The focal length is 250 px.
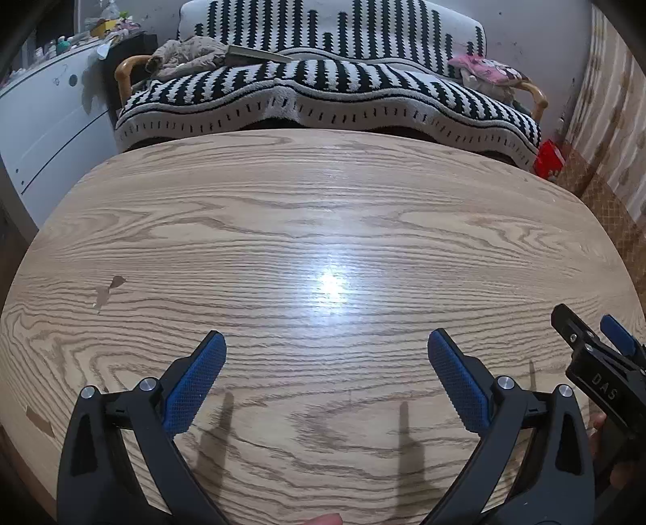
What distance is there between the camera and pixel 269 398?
0.129m

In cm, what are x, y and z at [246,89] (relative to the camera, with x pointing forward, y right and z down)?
(55.7, -21.9, -48.9)

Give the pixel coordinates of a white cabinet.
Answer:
[53,117]

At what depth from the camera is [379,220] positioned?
225 millimetres

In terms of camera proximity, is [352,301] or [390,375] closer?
[390,375]

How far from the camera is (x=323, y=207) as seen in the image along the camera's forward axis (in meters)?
0.232

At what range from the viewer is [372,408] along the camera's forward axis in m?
0.129

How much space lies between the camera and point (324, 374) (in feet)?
0.463

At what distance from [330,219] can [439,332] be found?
0.147 metres

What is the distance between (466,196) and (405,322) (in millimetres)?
201

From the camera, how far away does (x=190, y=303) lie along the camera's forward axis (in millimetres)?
163

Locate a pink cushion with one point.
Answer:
[484, 68]

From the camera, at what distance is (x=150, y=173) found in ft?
0.890

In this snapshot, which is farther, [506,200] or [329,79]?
[329,79]

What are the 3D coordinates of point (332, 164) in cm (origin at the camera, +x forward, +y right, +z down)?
(28.1, 1.0, -11.6)

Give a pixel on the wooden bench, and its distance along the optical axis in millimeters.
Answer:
[323,77], 569 millimeters

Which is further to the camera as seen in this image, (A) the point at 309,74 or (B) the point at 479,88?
(B) the point at 479,88

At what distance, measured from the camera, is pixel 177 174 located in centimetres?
26.6

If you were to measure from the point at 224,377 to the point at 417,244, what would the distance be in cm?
18.7

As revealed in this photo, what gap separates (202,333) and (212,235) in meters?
0.091

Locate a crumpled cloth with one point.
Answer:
[189, 55]
